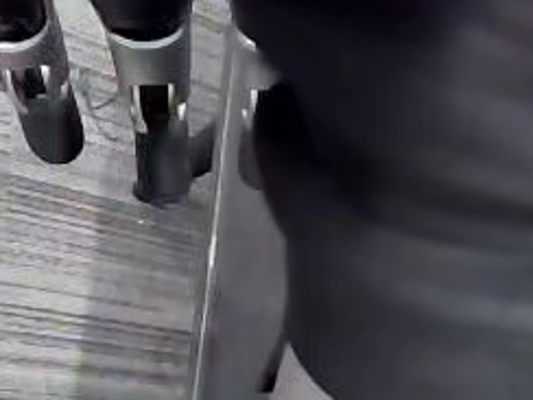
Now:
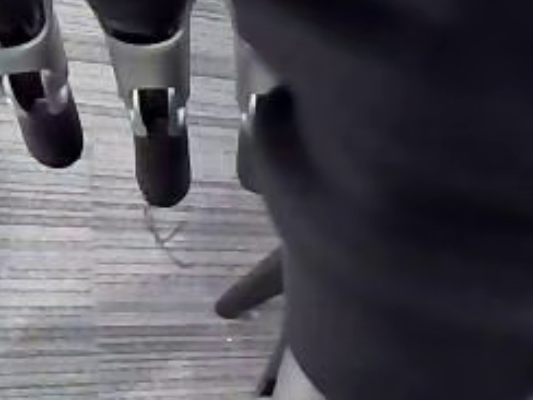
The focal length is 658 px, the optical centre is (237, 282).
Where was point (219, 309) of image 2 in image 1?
[137, 189]
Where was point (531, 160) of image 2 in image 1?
on the gripper
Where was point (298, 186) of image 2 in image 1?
on the gripper
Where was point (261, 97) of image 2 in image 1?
on the gripper
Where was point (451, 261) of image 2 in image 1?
on the gripper
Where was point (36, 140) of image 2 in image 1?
on the gripper
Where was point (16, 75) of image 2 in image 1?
on the gripper
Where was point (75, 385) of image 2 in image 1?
out of view
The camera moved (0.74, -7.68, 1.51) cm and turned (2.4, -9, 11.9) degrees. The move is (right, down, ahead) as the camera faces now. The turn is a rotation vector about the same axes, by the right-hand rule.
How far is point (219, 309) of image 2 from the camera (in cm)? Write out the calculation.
Same point in image 1: (137, 189)
Lens distortion: small
Without the rotation = (137, 189) rotated by (-2.4, 9, -11.9) degrees = (227, 229)
Disparity in y = 229 - 309 = -80 px
Pixels from centre = 229 - 282 = -53 px
Depth = (focal length * move down - pixels from centre * move ahead) / disparity = (658 * (-7.68) - (-53) * 1.51) / (-80) = (-5053.44 - (-80.03)) / (-80) = -4973.41 / (-80) = 62.2 cm
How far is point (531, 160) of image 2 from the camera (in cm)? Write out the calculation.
Same point in image 1: it moves with the camera, so can't triangulate
Depth by eye ≈ 6.5 cm
